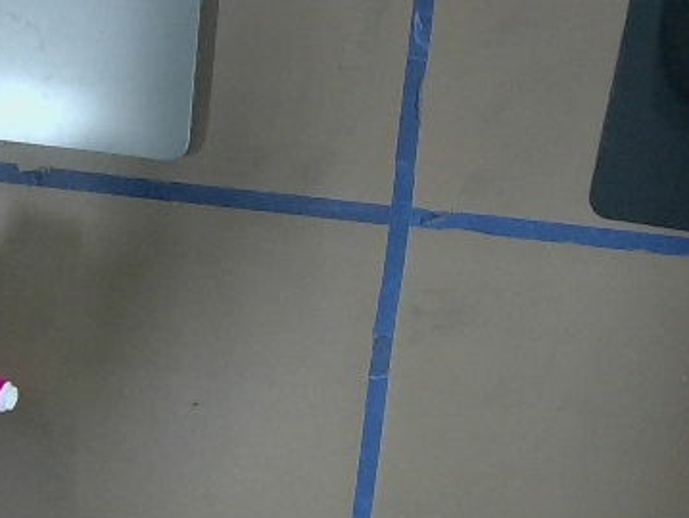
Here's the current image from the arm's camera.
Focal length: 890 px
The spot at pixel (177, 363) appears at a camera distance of 46 cm.
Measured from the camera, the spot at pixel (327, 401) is 47 cm away.
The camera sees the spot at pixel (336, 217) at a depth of 45 cm.
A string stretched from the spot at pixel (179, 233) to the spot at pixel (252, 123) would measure 7 cm.
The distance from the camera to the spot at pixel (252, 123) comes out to 44 cm.
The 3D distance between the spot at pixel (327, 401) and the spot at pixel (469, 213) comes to 12 cm.
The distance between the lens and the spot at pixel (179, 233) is 45 cm.
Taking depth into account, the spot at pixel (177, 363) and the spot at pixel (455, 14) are 22 cm apart.
